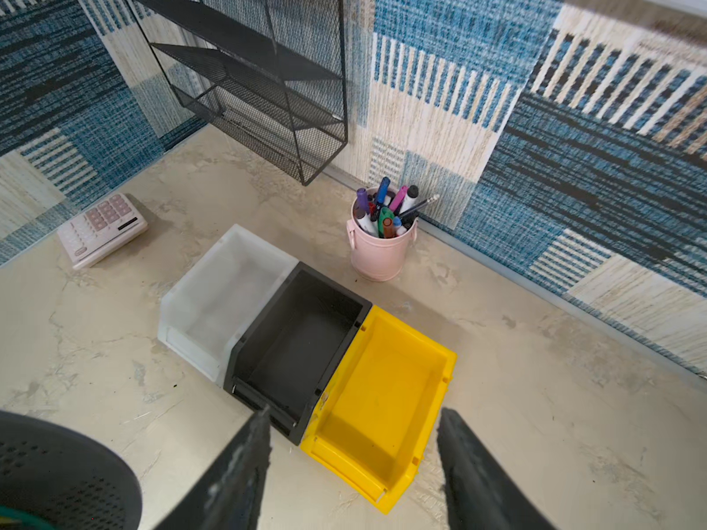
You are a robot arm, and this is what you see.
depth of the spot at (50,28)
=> 46.7 cm
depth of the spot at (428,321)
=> 47.3 cm
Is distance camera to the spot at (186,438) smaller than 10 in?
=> nope
